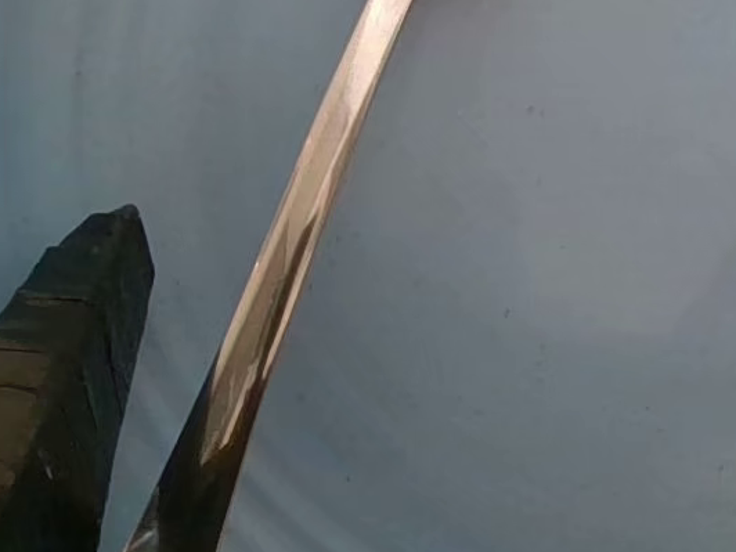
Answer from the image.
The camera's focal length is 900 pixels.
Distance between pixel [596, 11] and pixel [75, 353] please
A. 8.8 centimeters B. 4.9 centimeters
A. 8.8 centimeters
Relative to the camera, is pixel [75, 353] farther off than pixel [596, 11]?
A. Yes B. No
B. No
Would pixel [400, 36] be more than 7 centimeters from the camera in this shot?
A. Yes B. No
A. Yes
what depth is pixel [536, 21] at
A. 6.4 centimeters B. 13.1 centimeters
B. 13.1 centimeters
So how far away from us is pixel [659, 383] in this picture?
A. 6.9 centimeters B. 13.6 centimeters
B. 13.6 centimeters
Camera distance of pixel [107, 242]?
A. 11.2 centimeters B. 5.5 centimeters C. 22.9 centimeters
A. 11.2 centimeters
